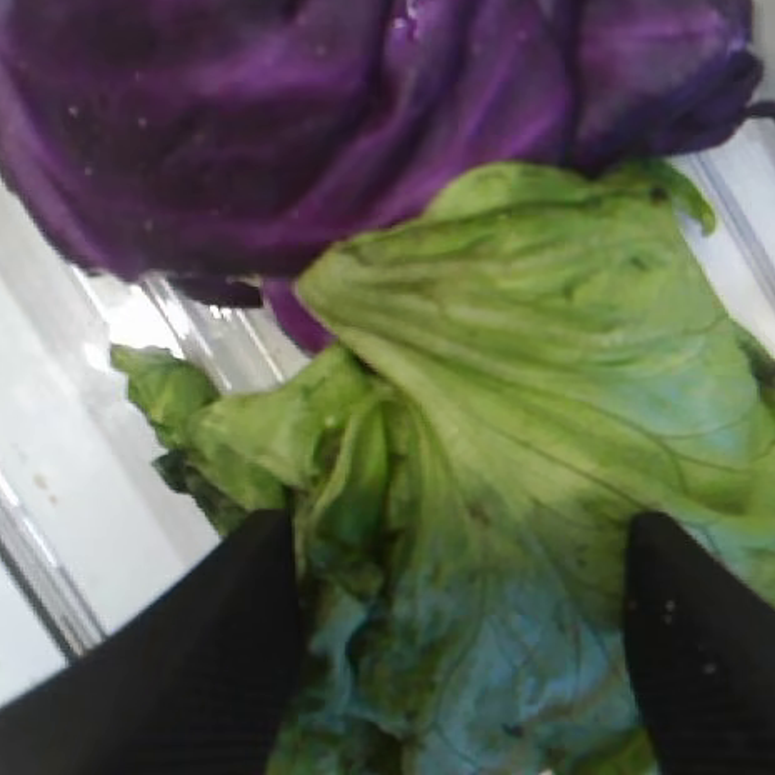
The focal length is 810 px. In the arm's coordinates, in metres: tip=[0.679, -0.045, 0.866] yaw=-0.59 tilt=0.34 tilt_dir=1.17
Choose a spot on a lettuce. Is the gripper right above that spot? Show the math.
Lettuce: pixel (559, 474)
Where the gripper would land: (461, 575)
Offset right in the image ≈ 0.014 m
Offset up in the image ≈ 0.015 m
Image right, in the arm's axes = (cos(yaw), sin(yaw)) = (cos(-0.59), sin(-0.59)) = (0.831, -0.556)
Image up, in the arm's axes = (-sin(yaw), cos(yaw)) = (0.556, 0.831)
Move = offset right × image right + offset up × image up = 0.014 × (0.831, -0.556) + 0.015 × (0.556, 0.831) = (0.020, 0.005) m
Goal = tip + move = (0.679, -0.045) + (0.020, 0.005) = (0.699, -0.040) m
Distance to move = √(0.020² + 0.005²) = 0.021 m
Lined up (within 0.02 m)? 0.021 ≥ 0.02, so no
